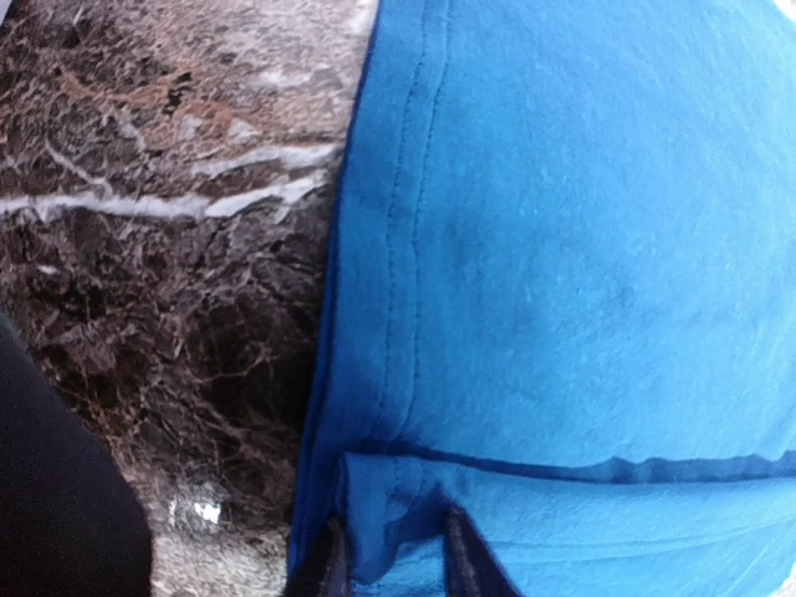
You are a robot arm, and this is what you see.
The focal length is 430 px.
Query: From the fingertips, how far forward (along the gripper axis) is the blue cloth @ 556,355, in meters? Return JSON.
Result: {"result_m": 0.027}
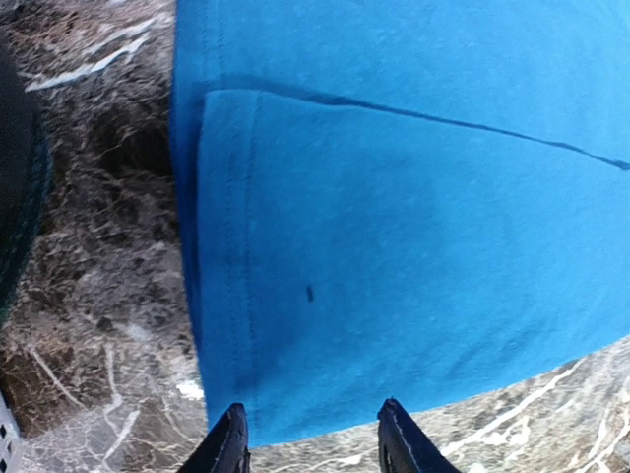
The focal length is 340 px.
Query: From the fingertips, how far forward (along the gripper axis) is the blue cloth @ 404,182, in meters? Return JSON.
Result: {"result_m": 0.063}
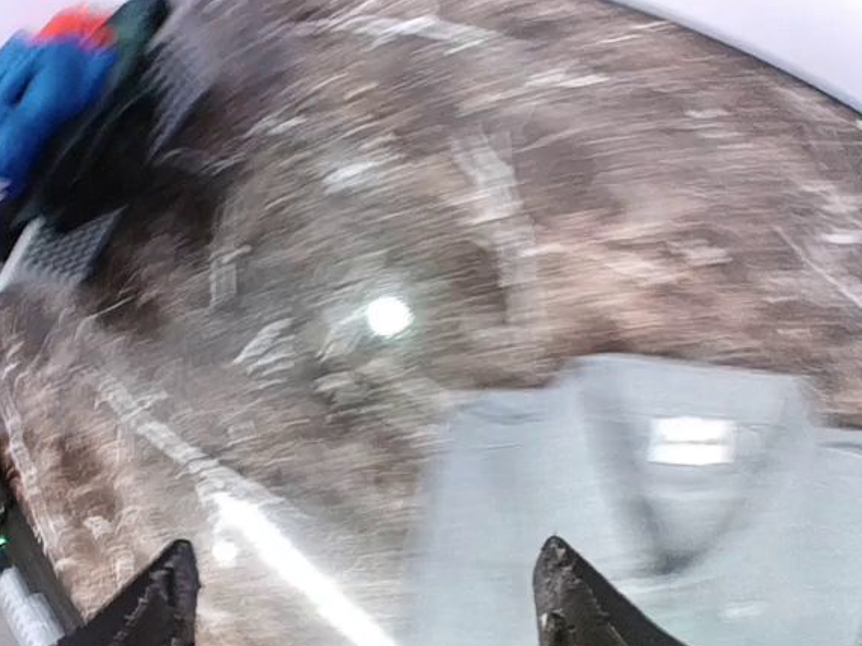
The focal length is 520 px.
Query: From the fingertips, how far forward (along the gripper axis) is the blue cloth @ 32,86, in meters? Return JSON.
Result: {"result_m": 0.316}
